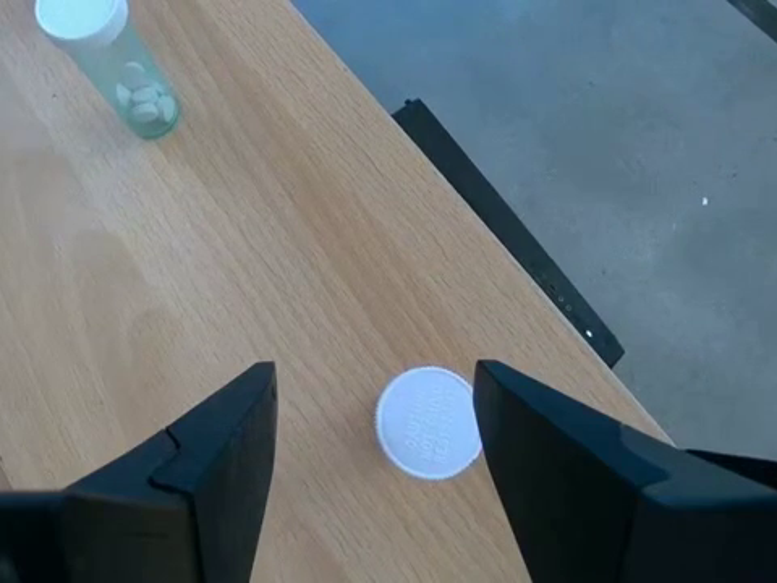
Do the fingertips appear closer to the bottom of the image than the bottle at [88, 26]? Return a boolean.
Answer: True.
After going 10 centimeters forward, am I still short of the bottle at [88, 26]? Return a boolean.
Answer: False
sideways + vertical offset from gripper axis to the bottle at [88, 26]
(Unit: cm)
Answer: The in-plane displacement from the gripper axis to the bottle at [88, 26] amounts to 8 centimeters to the left and 8 centimeters up.
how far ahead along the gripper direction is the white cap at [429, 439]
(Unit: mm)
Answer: Counting only the direction the gripper points, the white cap at [429, 439] is ahead of the jaw tips by 8 millimeters.
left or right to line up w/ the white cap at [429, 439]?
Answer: Horizontally, the white cap at [429, 439] is offset from the gripper to the right.
